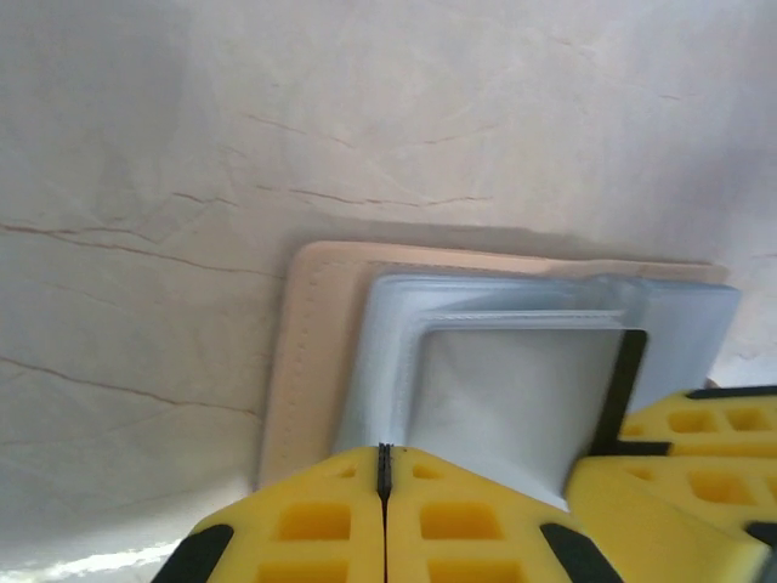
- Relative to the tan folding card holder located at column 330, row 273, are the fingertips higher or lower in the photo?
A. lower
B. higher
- A
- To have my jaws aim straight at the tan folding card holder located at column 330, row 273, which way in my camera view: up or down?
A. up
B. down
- A
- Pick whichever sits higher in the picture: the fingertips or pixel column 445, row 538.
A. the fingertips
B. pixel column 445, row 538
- A
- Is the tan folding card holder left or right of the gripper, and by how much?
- 10 millimetres left
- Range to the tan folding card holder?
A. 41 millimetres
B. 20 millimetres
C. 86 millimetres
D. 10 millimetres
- C
